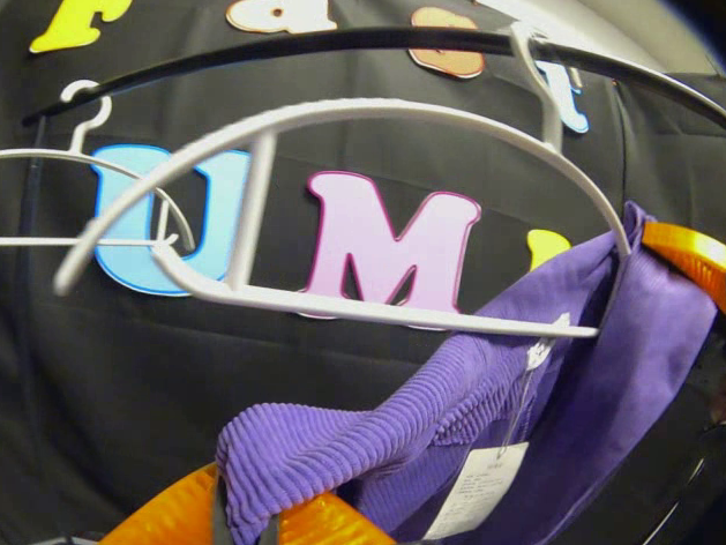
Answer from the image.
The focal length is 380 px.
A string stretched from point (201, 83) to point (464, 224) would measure 59.5 centimeters.
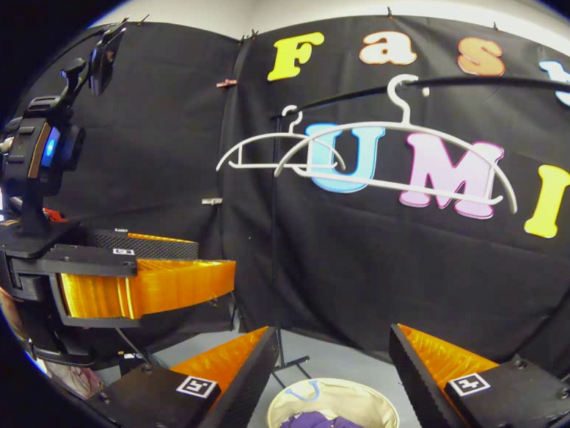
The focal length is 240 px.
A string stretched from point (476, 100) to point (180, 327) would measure 178.8 centimeters.
